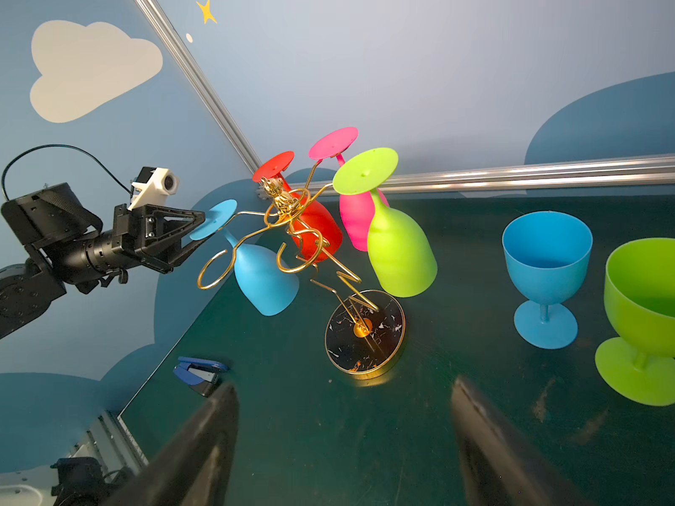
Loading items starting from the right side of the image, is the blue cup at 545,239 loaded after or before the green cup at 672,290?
after
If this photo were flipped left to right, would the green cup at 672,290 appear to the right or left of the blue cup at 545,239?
left
